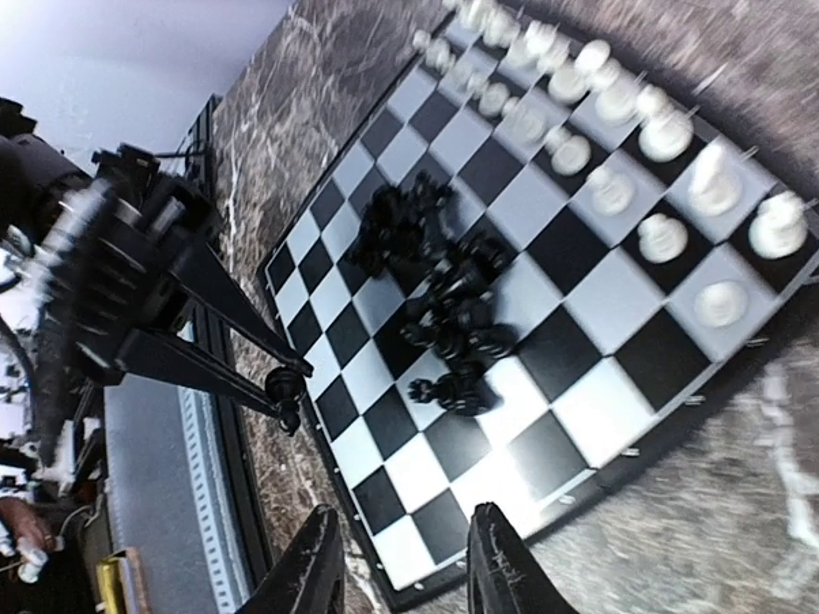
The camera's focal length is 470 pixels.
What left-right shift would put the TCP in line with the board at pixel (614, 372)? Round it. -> right: 8 cm
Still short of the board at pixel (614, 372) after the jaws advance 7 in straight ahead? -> nope
